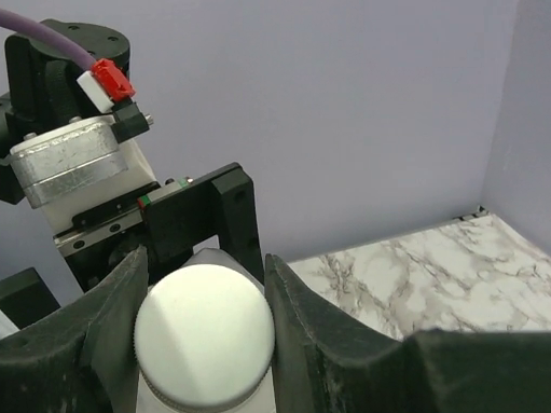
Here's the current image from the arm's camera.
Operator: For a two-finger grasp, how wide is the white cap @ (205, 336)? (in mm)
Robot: 38 millimeters
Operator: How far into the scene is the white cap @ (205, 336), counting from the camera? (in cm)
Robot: Around 11.4 centimeters.
